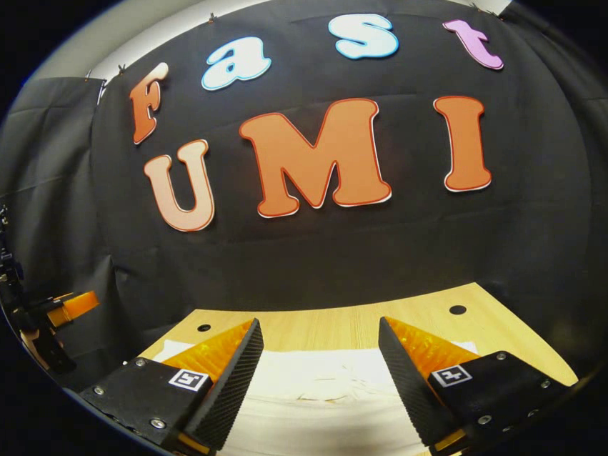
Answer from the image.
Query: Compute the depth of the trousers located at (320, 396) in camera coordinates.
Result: Roughly 33.1 cm from the viewpoint.
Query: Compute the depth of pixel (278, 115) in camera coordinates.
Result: Roughly 48.8 cm from the viewpoint.
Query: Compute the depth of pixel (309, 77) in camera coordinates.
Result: Roughly 43.8 cm from the viewpoint.
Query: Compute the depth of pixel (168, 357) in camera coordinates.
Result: Roughly 51.3 cm from the viewpoint.
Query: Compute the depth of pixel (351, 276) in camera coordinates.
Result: Roughly 65.5 cm from the viewpoint.
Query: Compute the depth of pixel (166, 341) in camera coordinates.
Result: Roughly 60.8 cm from the viewpoint.
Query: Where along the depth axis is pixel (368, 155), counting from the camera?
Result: It's roughly 49.5 cm from the lens.
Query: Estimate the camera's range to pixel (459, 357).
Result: Around 7.8 cm.
